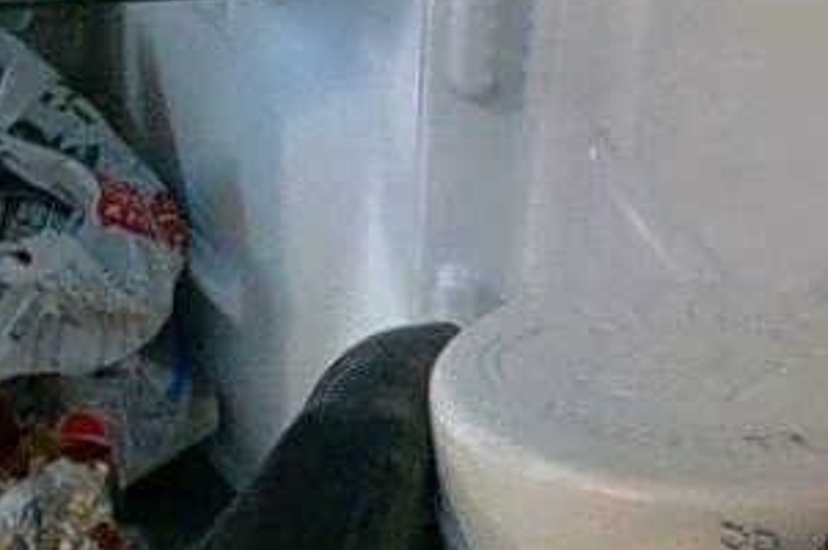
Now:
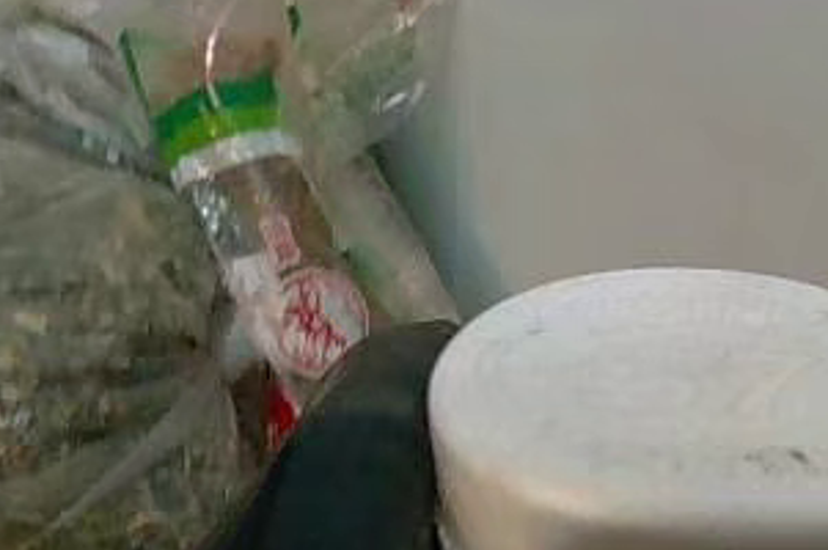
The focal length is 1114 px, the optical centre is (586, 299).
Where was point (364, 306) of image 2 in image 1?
out of view
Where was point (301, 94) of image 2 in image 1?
out of view
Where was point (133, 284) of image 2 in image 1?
out of view
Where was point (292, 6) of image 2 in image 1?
out of view
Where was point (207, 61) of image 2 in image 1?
out of view
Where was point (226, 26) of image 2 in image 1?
out of view
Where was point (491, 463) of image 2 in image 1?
moved
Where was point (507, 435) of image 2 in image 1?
moved
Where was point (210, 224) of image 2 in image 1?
out of view
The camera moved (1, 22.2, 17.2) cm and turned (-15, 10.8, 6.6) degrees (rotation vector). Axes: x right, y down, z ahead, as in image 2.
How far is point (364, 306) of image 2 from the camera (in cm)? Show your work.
Same point in image 1: out of view, so can't triangulate
Estimated depth ≈ 20.8 cm
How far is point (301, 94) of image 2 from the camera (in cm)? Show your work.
Same point in image 1: out of view, so can't triangulate
Estimated depth ≈ 21.2 cm
